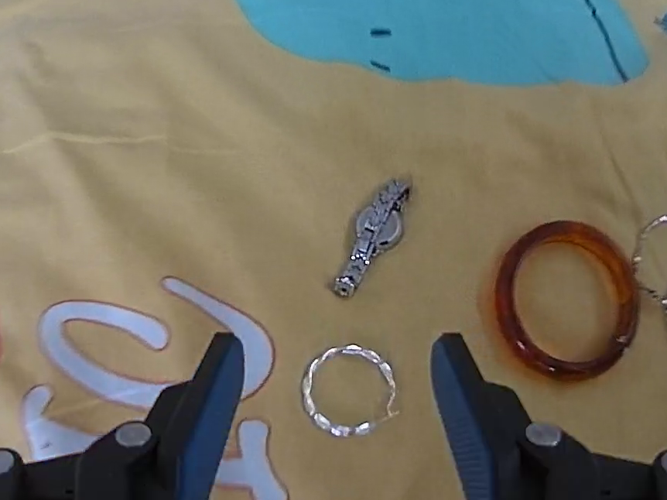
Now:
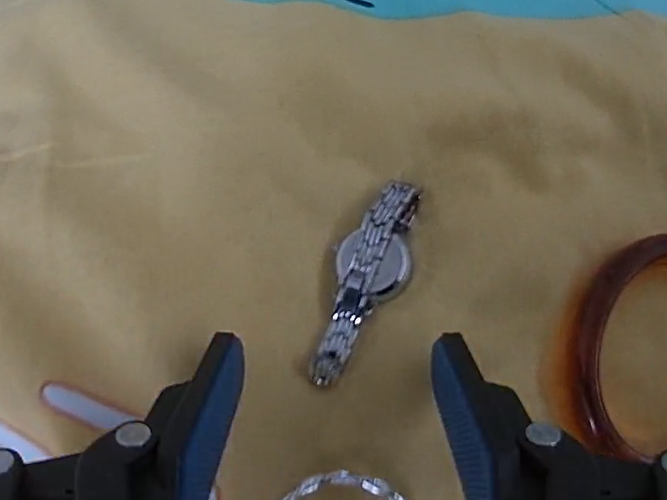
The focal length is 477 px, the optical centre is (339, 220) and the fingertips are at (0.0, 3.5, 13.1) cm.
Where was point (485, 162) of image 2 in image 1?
[452, 172]
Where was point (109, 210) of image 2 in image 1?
[212, 181]
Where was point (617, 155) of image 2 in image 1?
[541, 173]
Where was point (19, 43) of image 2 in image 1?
[132, 61]
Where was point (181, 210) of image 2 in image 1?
[260, 186]
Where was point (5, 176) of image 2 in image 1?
[131, 152]
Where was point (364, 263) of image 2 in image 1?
[373, 225]
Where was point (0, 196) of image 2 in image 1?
[129, 165]
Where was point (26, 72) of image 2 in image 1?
[141, 83]
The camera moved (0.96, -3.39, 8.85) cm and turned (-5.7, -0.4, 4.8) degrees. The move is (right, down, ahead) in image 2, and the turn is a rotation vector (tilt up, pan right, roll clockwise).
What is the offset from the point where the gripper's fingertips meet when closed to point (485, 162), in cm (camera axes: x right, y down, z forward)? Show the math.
In image 1: (452, 172)
Lens distortion: small
With the camera's turn undone = (452, 172) rotated by (5.7, 0.4, -4.8) degrees = (451, 114)
Parallax in y = 114 - 162 = -48 px
Pixels from centre = 114 - 220 = -106 px
Depth = (focal length * move down - pixels from centre * move ahead) / parallax = (477 * (-3.39) - (-106) * 8.85) / (-48) = (-1617.03 - (-938.1)) / (-48) = -678.93 / (-48) = 14.1 cm
Right of the camera ~ 4.5 cm
Down from the camera ~ -1.8 cm
Offset = (right, down, depth) - fingertips = (4.5, -1.8, 14.1) - (0.0, 3.5, 13.1) = (4.5, -5.3, 1.0) cm
Is that point where the fingertips would close? no
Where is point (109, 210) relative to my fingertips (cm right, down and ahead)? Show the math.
In image 1: (212, 181)
Lens distortion: too large to triangulate
Depth ~ 14.0 cm
Right of the camera ~ -7.4 cm
Down from the camera ~ -0.3 cm
Offset = (right, down, depth) - fingertips = (-7.4, -0.3, 14.0) - (0.0, 3.5, 13.1) = (-7.4, -3.8, 0.9) cm
Is that point where the fingertips would close? no
